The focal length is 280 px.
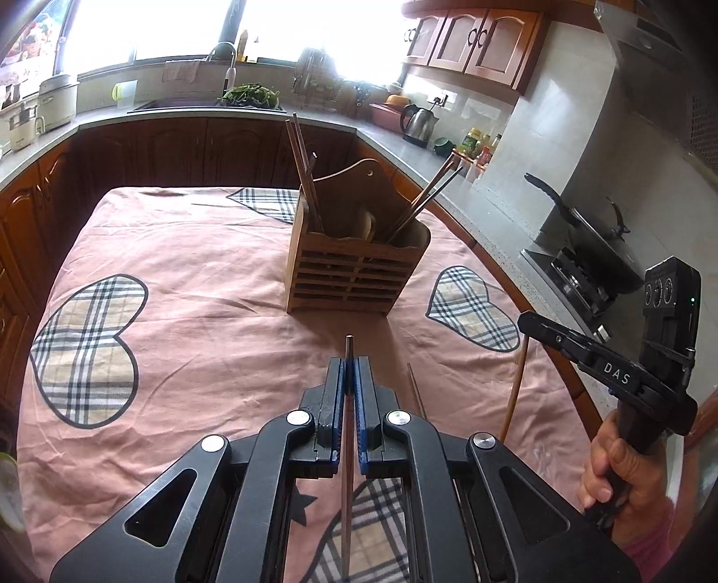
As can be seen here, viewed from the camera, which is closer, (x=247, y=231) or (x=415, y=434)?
(x=415, y=434)

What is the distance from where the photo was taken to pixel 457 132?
4.125 feet

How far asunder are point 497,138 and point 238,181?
50.21 inches

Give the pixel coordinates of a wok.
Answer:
[597, 242]

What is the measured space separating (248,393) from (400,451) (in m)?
0.216

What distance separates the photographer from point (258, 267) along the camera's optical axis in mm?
371

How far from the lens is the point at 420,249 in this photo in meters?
0.306

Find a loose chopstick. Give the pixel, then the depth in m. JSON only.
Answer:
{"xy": [416, 390], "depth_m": 0.302}

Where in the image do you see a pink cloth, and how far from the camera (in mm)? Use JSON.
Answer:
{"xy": [202, 268], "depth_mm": 339}

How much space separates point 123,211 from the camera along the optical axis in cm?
36.9

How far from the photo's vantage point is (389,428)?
0.229ft

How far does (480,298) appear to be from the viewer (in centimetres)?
47.1

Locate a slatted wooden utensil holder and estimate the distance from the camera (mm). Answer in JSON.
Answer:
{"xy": [354, 265], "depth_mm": 304}

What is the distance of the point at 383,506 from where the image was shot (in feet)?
0.651

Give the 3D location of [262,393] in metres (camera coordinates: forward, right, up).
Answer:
(0.250, -0.081, -0.096)

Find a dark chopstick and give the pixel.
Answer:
(348, 448)

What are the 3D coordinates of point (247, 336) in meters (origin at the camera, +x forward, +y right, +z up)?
(0.291, -0.109, -0.047)

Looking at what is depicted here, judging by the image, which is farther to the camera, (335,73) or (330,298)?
(335,73)

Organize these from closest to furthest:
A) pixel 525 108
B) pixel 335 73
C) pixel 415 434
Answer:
pixel 415 434
pixel 525 108
pixel 335 73

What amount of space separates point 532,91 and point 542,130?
0.178 m

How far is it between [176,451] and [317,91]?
1711 mm

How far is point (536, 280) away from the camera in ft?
1.702
